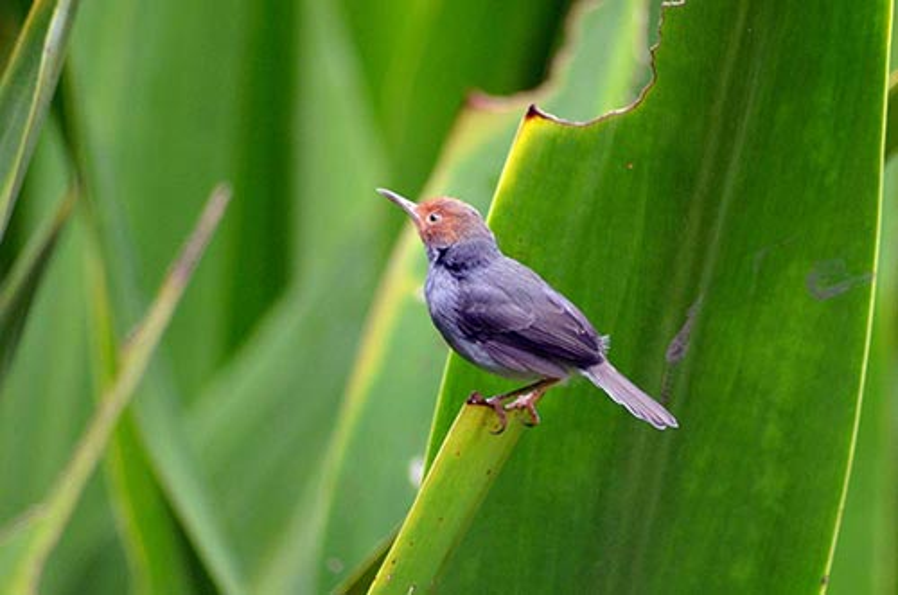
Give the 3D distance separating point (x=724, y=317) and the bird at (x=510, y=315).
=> 6.9 cm
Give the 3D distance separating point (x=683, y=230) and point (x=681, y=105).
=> 3.4 cm
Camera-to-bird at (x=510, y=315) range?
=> 69.7 cm
